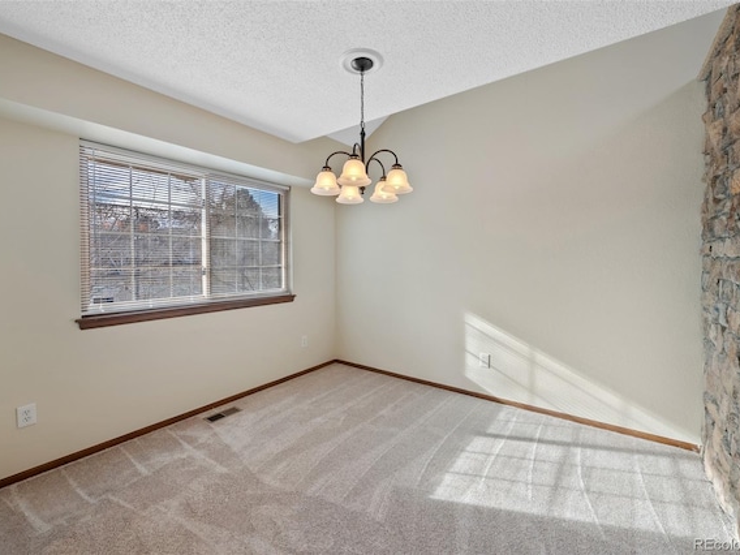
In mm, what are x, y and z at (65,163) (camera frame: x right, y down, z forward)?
(-1992, -746, 2228)

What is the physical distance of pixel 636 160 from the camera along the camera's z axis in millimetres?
2587

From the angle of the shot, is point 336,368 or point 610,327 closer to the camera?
point 610,327

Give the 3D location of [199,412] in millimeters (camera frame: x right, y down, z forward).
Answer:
(-1468, 1162, 2965)

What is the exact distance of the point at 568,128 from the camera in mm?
2837

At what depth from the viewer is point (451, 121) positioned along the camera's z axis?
3403 mm

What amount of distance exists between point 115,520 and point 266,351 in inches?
74.7

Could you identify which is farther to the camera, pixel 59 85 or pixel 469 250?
pixel 469 250

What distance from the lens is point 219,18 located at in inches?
65.1

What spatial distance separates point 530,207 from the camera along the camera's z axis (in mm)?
3017

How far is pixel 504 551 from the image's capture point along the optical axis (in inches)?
63.2

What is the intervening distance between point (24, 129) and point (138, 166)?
2.18ft

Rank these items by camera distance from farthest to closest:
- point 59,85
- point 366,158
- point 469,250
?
point 366,158 > point 469,250 > point 59,85

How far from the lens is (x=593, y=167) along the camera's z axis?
9.02 feet

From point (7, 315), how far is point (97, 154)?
46.8 inches

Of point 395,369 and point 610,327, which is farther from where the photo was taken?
point 395,369

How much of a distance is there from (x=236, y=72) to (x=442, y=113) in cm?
205

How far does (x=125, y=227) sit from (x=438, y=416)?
114 inches

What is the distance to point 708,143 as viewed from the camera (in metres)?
2.23

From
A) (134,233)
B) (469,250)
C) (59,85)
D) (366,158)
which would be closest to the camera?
(59,85)

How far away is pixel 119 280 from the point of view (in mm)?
2540

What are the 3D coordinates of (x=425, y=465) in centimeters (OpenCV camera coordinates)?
(36, 122, 228)

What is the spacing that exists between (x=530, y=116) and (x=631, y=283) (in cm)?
156
